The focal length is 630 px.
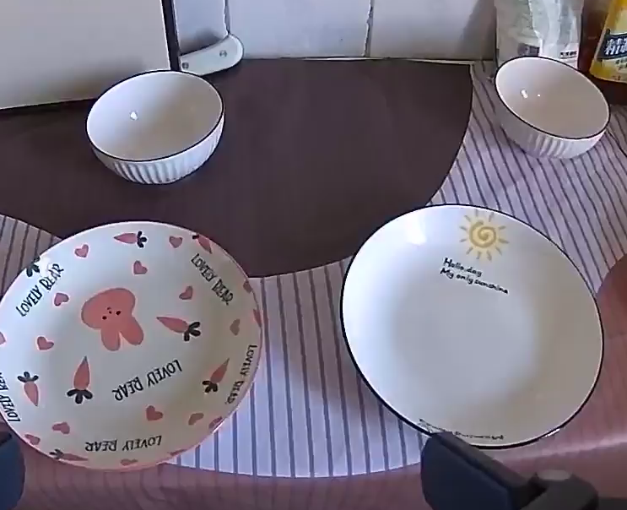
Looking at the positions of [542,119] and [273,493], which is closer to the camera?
[273,493]

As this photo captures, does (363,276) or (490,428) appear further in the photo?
(363,276)

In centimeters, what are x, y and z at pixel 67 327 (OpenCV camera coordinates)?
(-18.8, 5.4, 45.8)

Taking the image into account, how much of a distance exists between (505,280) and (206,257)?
0.796ft

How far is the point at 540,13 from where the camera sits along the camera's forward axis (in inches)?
24.11

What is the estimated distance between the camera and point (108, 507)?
16.59 inches

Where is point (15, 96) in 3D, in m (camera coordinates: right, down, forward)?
(-0.306, -0.172, 0.599)

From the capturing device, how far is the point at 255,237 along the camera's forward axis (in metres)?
0.523

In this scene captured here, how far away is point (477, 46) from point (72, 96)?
45.1cm

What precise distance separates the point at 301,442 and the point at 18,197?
0.344 meters

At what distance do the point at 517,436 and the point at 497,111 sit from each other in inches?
12.37

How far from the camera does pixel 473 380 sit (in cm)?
45.3

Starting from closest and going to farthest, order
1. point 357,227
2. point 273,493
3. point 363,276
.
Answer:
point 273,493 → point 363,276 → point 357,227

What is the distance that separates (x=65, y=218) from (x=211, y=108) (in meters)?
0.161

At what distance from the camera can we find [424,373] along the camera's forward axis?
0.454m

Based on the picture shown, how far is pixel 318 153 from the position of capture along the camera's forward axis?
585 mm

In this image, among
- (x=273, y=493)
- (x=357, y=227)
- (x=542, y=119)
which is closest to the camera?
(x=273, y=493)

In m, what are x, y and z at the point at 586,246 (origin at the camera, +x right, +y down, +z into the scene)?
(0.249, -0.011, 0.537)

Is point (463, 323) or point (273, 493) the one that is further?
point (463, 323)

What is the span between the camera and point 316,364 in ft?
1.498

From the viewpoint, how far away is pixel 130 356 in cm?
44.6

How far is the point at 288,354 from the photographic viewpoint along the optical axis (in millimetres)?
460

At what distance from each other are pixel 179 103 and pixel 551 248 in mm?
348
